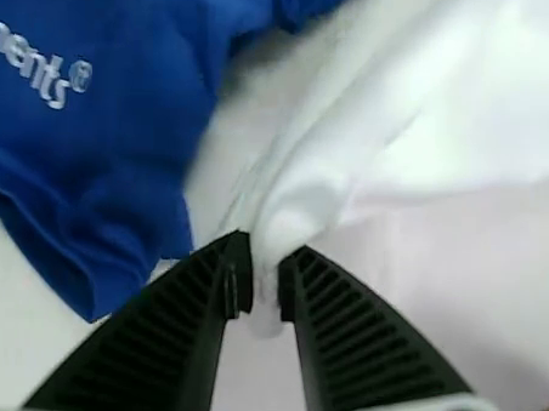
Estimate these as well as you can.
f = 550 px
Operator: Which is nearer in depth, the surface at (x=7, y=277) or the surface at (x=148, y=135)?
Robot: surface at (x=148, y=135)
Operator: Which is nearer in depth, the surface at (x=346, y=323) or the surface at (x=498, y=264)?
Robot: surface at (x=346, y=323)
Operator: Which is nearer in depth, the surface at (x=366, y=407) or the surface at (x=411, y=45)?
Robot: surface at (x=366, y=407)
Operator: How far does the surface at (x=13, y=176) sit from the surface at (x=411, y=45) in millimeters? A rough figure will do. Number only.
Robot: 184
